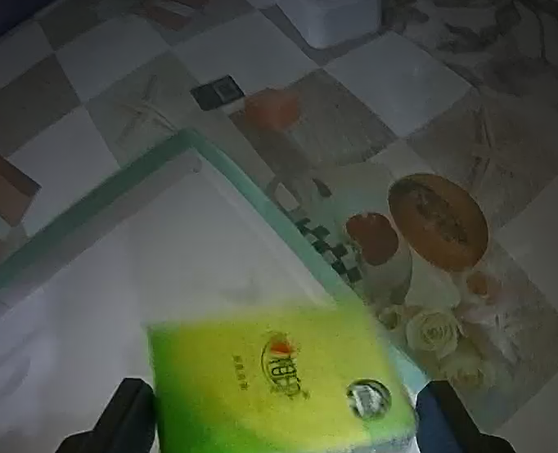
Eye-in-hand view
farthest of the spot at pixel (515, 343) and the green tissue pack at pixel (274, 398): The spot at pixel (515, 343).
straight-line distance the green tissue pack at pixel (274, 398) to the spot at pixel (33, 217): 19.5 centimetres.
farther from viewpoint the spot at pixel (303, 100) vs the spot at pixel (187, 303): The spot at pixel (303, 100).
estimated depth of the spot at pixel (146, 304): 21.8 centimetres.
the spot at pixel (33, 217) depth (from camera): 25.0 centimetres.
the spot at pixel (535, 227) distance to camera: 21.7 centimetres.
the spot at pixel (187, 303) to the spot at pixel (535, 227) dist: 16.5 centimetres.
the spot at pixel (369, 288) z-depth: 21.5 centimetres.
